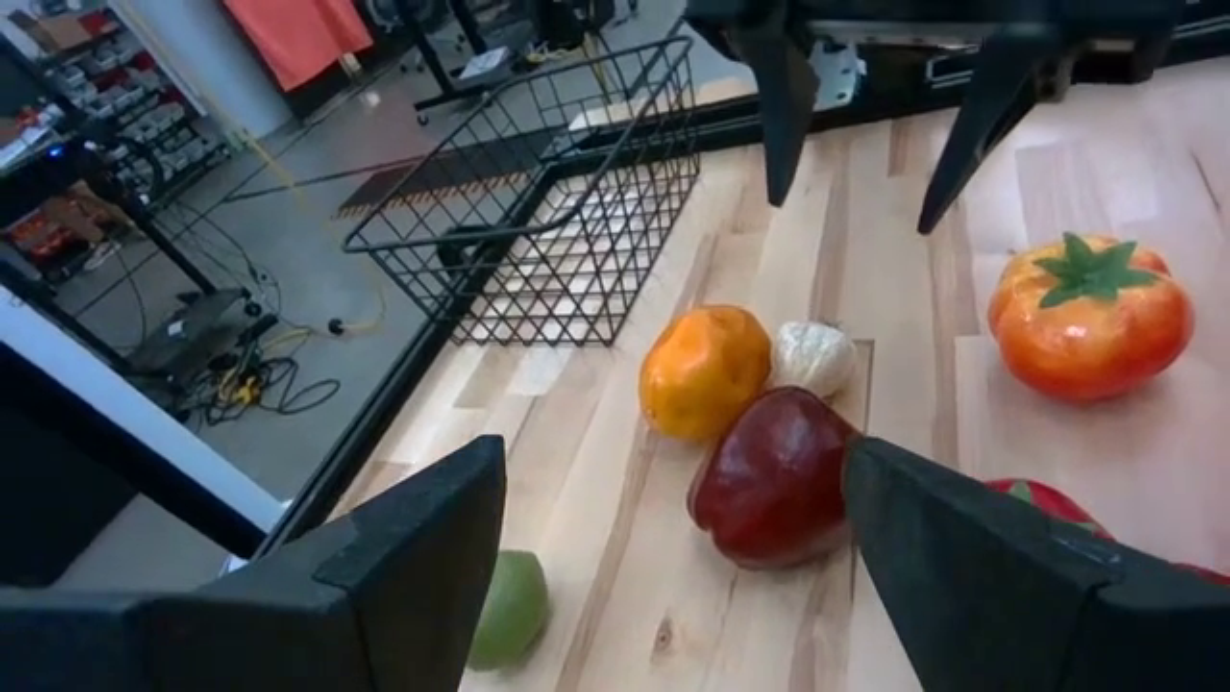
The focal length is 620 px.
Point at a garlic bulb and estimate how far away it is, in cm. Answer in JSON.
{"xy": [813, 348], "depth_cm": 34.1}
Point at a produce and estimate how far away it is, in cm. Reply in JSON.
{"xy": [1090, 318], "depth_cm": 27.1}
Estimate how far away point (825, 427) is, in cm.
26.7
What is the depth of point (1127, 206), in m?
0.382
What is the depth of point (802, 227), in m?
0.488
